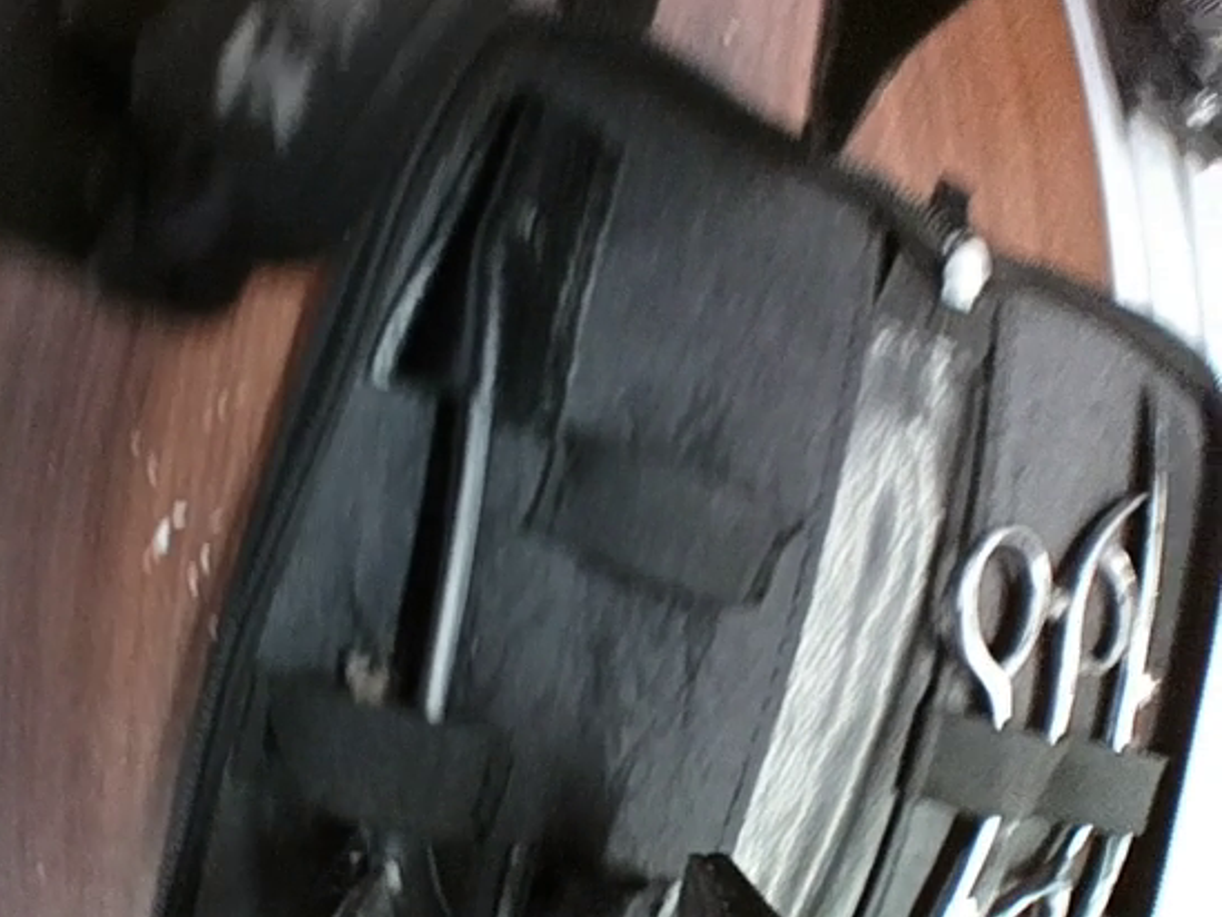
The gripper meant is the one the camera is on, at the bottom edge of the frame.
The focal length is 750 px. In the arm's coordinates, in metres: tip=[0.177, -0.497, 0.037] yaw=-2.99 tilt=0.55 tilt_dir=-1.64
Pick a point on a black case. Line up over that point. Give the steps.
Black case: pixel (764, 426)
Going straight down, the gripper lands at: (520, 844)
Error right in the picture ≈ 0.040 m
Error up in the picture ≈ 0.069 m
Picture right, in the arm's axes = (cos(yaw), sin(yaw)) = (cos(-2.99), sin(-2.99)) = (-0.989, -0.151)
Picture up, in the arm's axes = (-sin(yaw), cos(yaw)) = (0.151, -0.989)
Move = error right × picture right + error up × picture up = 0.040 × (-0.989, -0.151) + 0.069 × (0.151, -0.989) = (-0.029, -0.074) m
New position = tip + move = (0.177, -0.497) + (-0.029, -0.074) = (0.148, -0.571) m
Distance to move = √((-0.029)² + (-0.074)²) = 0.079 m
Lined up to begin with (within 0.02 m)? 0.079 ≥ 0.02, so no
